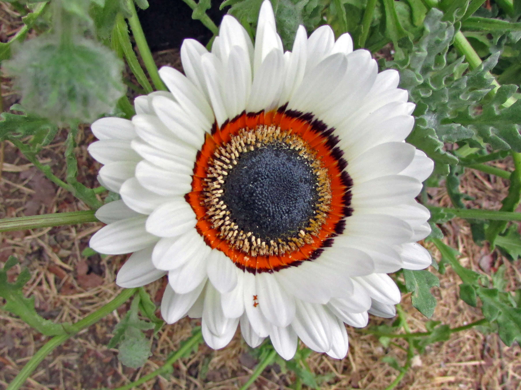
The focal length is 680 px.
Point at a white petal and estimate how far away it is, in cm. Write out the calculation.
Pixel: (294, 66)
Edge pixels: (283, 104), (303, 25)
Apparent span = sqrt((303 - 283)^2 + (104 - 25)^2) = 81 px
Actual span ≈ 1.9 cm
Depth = focal length * actual span / apparent span = 680 * 1.9 / 81 = 16.0 cm
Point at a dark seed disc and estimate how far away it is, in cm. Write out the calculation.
Pixel: (271, 192)
Edge pixels: (267, 239), (275, 143)
Apparent span = sqrt((275 - 267)^2 + (239 - 143)^2) = 96 px
Actual span ≈ 2.6 cm
Depth = focal length * actual span / apparent span = 680 * 2.6 / 96 = 18.4 cm
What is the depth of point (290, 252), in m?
0.188
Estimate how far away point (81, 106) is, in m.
0.129
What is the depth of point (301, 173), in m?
0.189
